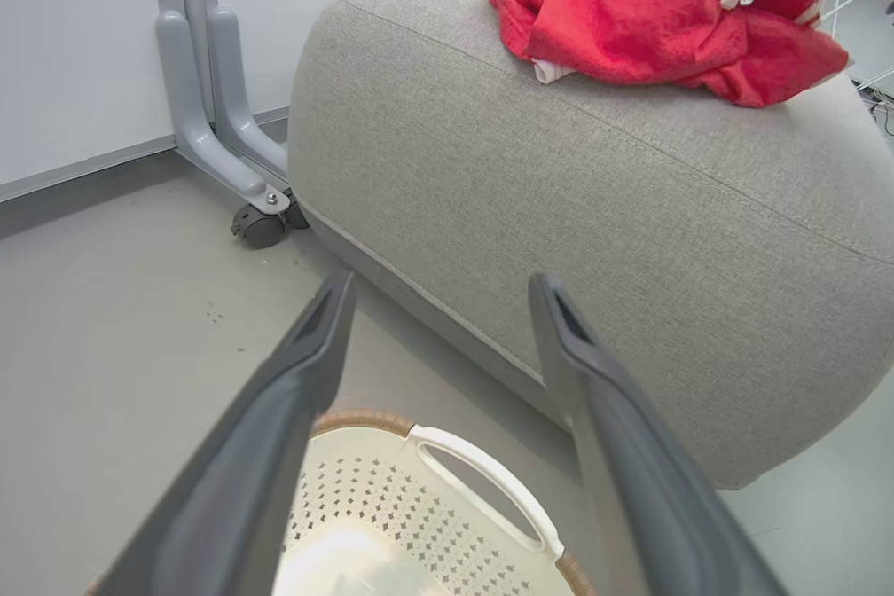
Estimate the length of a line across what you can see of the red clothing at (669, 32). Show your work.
Physical size ≈ 22.6 cm
Endpoints: (499, 32), (821, 32)
Apparent size = 821 - 499 = 322 px
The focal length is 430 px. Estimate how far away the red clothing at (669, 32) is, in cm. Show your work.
Depth = focal length · physical size / apparent size = 430 · 22.6 / 322 = 30.2 cm
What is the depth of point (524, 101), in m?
0.321
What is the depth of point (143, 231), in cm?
58.8
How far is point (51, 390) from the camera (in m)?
0.413
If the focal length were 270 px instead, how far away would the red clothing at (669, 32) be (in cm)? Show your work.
Depth = focal length · physical size / apparent size = 270 · 22.6 / 322 = 19.0 cm
